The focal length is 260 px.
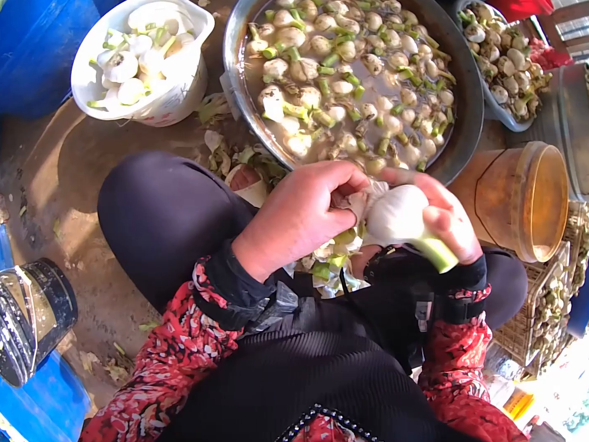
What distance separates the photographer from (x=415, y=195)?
9.10 inches

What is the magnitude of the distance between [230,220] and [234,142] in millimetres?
377

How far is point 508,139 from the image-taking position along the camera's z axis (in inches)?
27.47

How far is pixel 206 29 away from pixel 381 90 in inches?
15.25

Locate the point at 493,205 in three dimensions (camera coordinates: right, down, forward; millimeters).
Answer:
(480, -37, 478)

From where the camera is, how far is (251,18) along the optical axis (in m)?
0.408

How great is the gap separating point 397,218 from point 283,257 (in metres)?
0.110

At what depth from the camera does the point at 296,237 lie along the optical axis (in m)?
0.209

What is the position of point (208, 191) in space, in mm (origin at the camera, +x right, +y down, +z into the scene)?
(-90, -31, 257)

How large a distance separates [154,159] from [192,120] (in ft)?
1.411

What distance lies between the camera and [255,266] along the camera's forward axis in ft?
0.691

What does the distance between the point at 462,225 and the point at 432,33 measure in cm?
60.4

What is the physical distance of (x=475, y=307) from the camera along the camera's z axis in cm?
24.8

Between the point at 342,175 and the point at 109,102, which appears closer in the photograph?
the point at 342,175

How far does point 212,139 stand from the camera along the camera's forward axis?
0.567 m

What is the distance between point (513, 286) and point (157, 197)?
484 millimetres

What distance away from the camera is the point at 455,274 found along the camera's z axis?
264 millimetres

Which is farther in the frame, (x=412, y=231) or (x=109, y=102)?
(x=109, y=102)

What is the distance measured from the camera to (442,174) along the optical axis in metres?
0.562

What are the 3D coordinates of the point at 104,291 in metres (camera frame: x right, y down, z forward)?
(-0.582, 0.220, 0.600)
